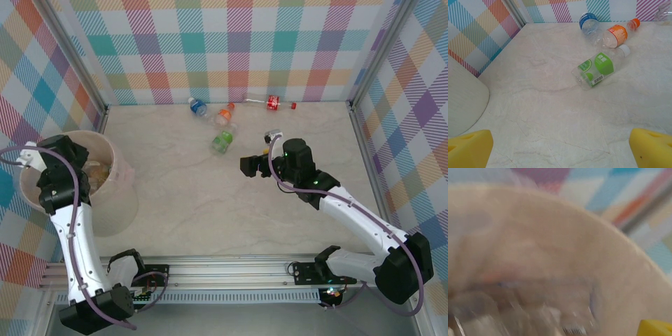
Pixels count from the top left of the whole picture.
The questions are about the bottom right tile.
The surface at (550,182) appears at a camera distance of 25.1 centimeters.
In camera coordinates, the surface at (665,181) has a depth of 50.7 centimeters.
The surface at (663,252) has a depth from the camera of 60.9 centimeters.
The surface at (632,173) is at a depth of 36.3 centimeters.
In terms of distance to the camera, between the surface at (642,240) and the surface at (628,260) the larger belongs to the surface at (642,240).
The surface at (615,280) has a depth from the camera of 20.5 centimeters.
